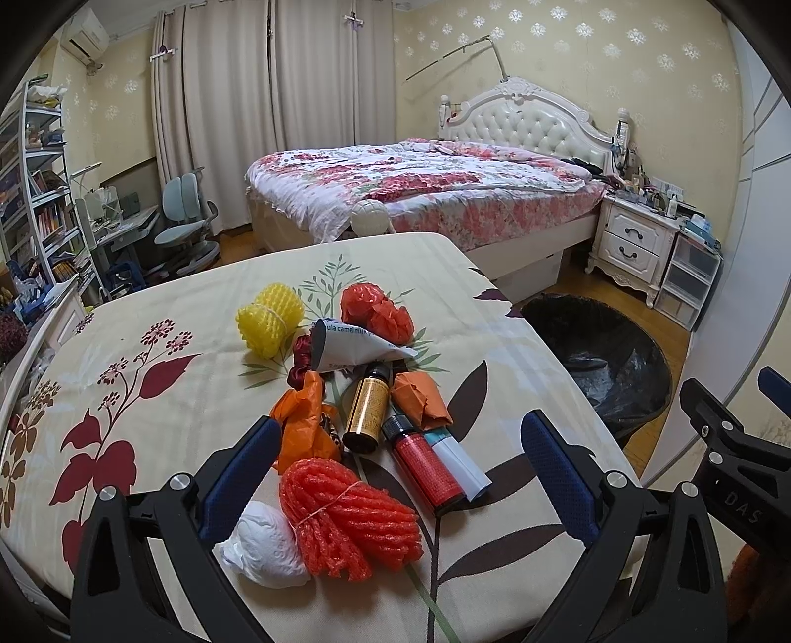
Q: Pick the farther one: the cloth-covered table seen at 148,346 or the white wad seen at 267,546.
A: The cloth-covered table
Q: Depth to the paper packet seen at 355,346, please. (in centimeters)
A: 22.1cm
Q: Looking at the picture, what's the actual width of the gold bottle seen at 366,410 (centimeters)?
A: 2.5cm
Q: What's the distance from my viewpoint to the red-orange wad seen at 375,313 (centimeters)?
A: 26.4cm
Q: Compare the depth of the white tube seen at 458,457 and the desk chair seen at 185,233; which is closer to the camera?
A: The white tube
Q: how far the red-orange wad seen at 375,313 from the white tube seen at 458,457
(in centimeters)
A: 14.0cm
